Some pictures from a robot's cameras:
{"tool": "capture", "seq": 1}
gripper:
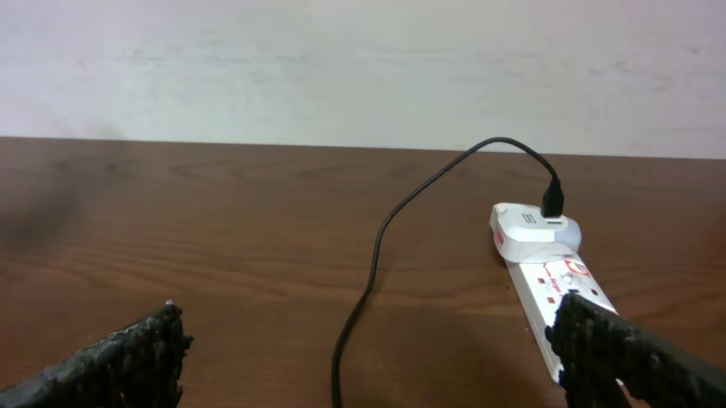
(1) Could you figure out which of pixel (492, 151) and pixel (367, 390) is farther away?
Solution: Pixel (492, 151).
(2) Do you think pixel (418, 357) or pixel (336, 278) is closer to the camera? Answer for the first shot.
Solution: Pixel (418, 357).
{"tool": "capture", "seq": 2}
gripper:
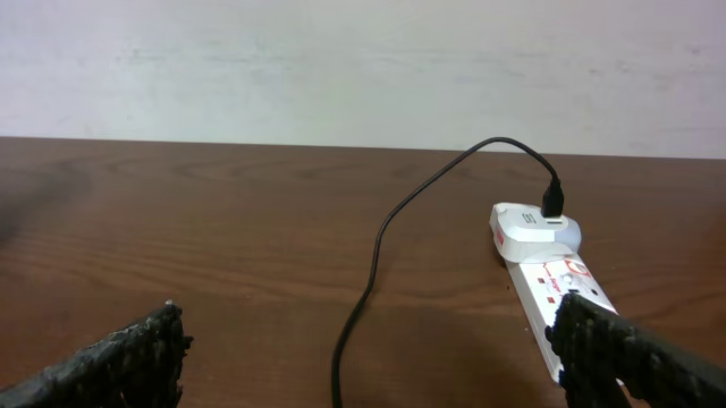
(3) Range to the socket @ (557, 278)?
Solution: ~30.9 centimeters.
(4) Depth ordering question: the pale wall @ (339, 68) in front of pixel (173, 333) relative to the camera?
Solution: No.
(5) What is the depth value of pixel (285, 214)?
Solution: ~43.9 centimeters.
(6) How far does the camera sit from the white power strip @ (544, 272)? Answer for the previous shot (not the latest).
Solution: ~31.5 centimeters.
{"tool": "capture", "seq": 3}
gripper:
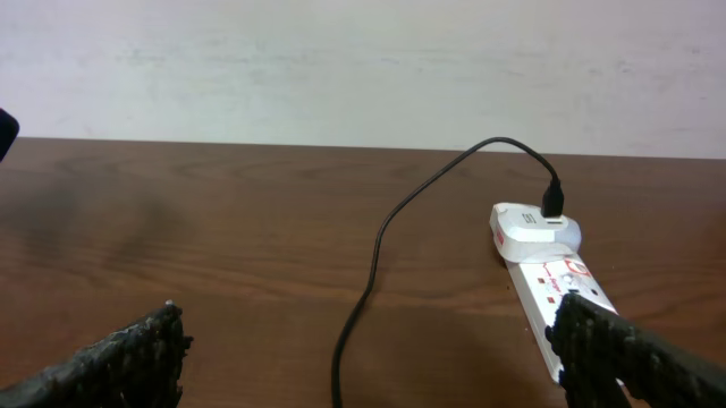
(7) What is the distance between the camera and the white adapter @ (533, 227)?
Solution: ~32.1 centimeters.
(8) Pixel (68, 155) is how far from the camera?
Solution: ~59.3 centimeters.
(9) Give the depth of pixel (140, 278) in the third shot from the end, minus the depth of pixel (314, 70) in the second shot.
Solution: -19.7 centimeters.
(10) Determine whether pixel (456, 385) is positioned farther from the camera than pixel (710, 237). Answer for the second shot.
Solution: No.
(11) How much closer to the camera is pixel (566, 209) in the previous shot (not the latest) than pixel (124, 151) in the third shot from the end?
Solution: 16.4 centimeters.
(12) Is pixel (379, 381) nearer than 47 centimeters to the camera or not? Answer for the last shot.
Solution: Yes.
